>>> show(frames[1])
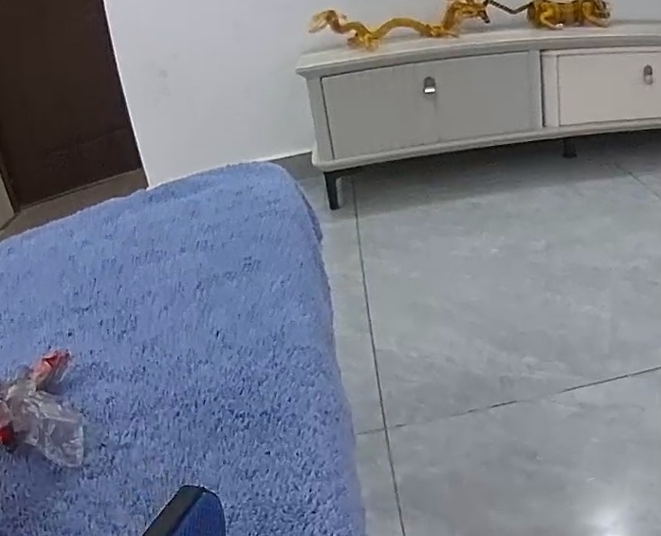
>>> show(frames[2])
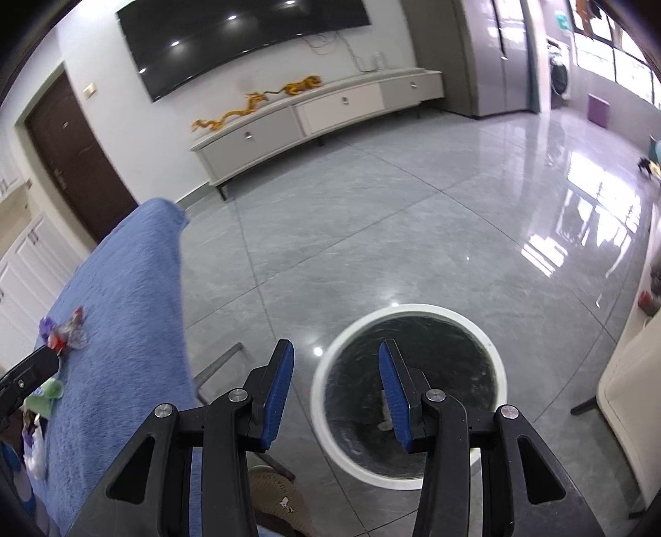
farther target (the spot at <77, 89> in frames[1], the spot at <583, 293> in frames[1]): spot at <77, 89> in frames[1]
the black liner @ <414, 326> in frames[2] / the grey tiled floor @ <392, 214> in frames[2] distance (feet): 2.1
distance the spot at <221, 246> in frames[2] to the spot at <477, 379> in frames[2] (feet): 3.6
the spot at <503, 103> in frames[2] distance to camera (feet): 4.3
